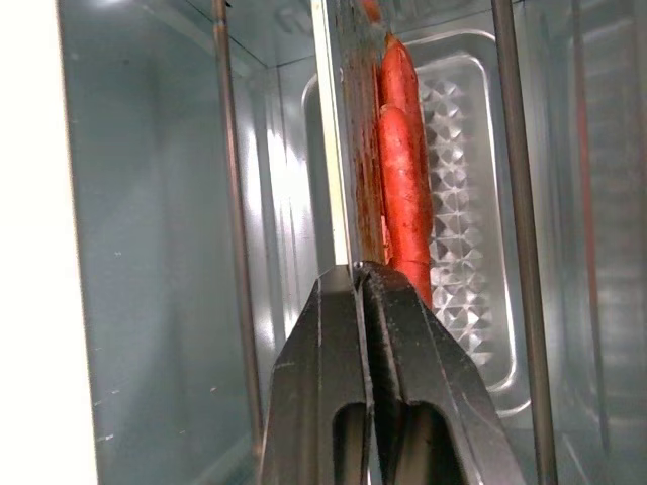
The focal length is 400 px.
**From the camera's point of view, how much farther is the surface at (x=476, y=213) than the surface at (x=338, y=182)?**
5.9 in.

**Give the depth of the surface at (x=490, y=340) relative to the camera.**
9.5 in.

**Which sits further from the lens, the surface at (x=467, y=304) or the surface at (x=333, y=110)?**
The surface at (x=467, y=304).

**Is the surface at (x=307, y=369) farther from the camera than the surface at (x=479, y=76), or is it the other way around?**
The surface at (x=479, y=76).

